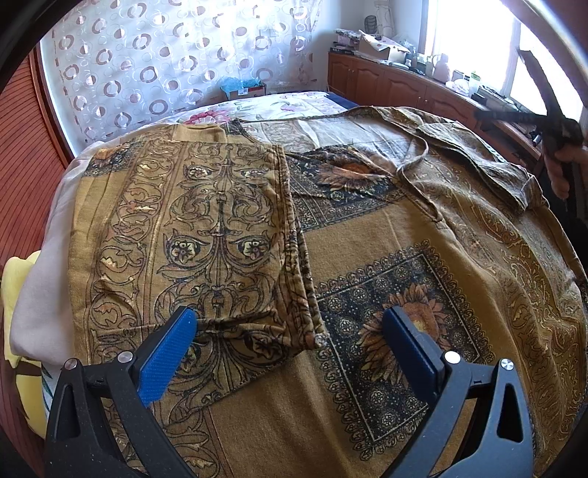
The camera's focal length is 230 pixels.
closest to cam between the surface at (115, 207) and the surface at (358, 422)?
The surface at (358, 422) is nearer.
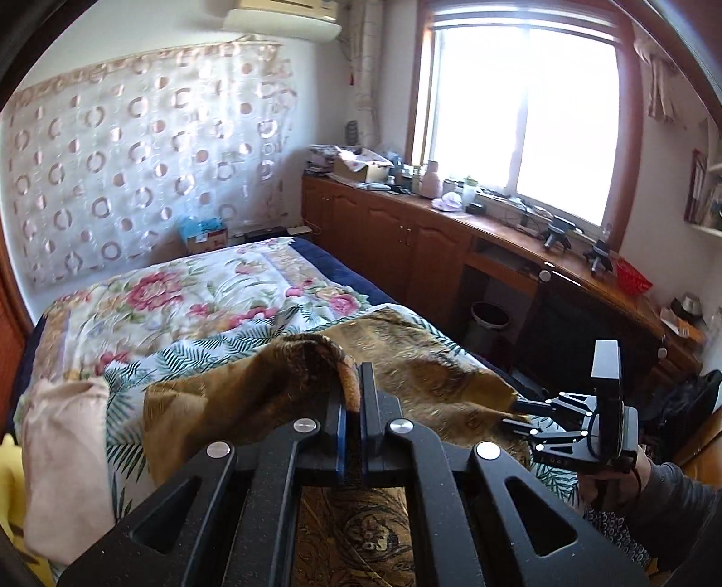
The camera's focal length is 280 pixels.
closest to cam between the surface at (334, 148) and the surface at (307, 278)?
The surface at (307, 278) is nearer.
